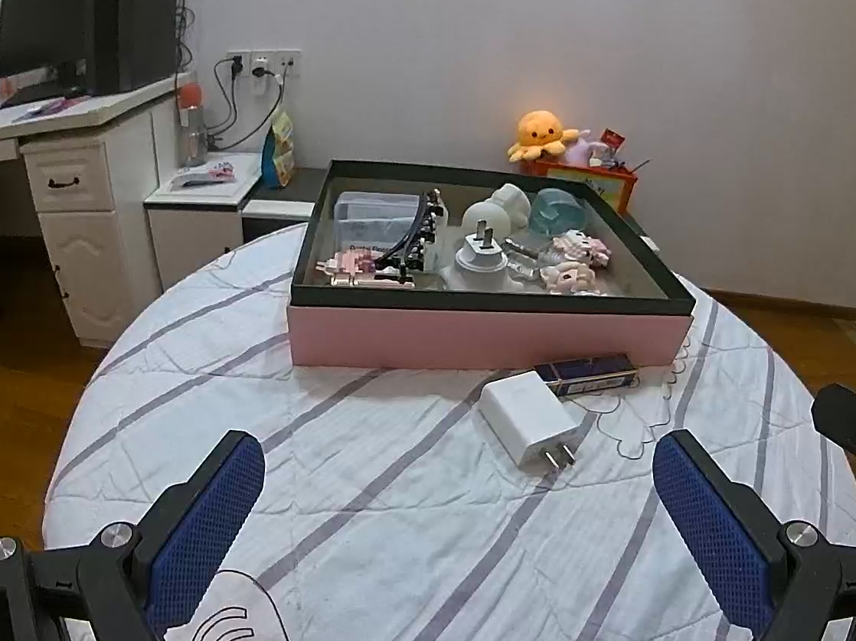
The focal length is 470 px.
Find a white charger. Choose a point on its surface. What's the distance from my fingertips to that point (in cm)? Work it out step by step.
Where the fingertips would meet: at (453, 421), depth ≈ 13.1 cm
White charger: at (535, 428), depth ≈ 25.0 cm
Ahead = object depth − fingertip depth = 25.0 − 13.1 = 11.9 cm
Right of the fingertips ≈ 4.5 cm
Down from the fingertips ≈ 3.7 cm
Straight-line distance = √(ahead² + right² + down²) = √(11.9² + 4.5² + 3.7²) = 13.2 cm
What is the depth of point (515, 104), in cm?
139.9
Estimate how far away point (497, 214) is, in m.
0.428
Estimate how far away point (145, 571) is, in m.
0.056
